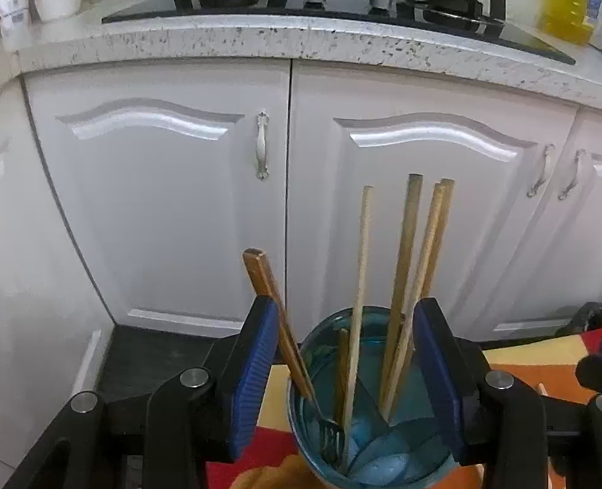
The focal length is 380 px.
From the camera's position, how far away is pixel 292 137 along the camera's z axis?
20.49 inches

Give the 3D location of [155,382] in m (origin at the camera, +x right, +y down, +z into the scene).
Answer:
(-0.353, 0.332, 0.826)

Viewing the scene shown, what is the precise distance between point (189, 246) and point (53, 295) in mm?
302

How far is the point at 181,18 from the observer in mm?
435

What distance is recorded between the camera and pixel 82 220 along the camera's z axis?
650mm

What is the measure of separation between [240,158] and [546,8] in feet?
2.996

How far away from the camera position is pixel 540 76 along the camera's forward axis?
1.295ft

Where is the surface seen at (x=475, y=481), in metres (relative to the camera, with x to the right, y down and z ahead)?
(0.151, 0.222, 0.271)

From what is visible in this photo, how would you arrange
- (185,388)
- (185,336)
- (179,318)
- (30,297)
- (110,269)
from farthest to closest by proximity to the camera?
(185,336) → (179,318) → (110,269) → (30,297) → (185,388)

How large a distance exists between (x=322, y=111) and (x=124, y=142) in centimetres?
30.8

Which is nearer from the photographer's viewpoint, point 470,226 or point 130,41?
point 130,41

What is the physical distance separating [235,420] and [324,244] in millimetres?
589

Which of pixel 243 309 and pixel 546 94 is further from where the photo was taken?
pixel 243 309

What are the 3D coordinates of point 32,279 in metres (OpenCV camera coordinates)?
(-0.485, 0.070, 0.559)

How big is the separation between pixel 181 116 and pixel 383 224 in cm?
36.4

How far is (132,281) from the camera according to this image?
76.5 cm

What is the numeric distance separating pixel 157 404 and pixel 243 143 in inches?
19.33

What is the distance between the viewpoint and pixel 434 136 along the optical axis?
1.653 ft

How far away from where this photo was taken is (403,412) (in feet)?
0.838

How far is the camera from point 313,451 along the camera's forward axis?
0.204 m

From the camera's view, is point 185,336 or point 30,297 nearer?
point 30,297

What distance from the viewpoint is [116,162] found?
55.6cm

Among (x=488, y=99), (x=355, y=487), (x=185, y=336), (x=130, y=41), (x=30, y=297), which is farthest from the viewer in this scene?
(x=185, y=336)
